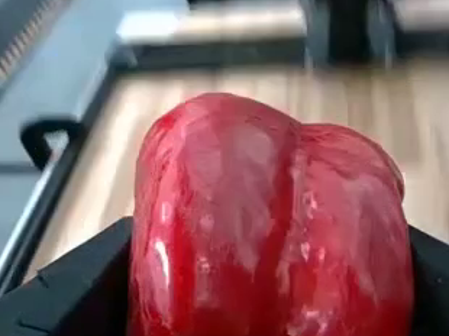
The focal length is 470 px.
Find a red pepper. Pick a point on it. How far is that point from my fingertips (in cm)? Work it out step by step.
Where the fingertips would meet: at (266, 240), depth ~ 11.0 cm
Red pepper: at (273, 255), depth ~ 7.7 cm
Ahead = object depth - fingertip depth = 7.7 - 11.0 = -3.3 cm
Right of the fingertips ~ -0.2 cm
Down from the fingertips ~ -0.3 cm
Total distance = sqrt(ahead**2 + right**2 + down**2) = sqrt((-3.3)**2 + (-0.2)**2 + (-0.3)**2) = 3.3 cm
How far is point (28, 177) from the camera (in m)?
1.895
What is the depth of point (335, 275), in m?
0.077
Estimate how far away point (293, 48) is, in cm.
69.4
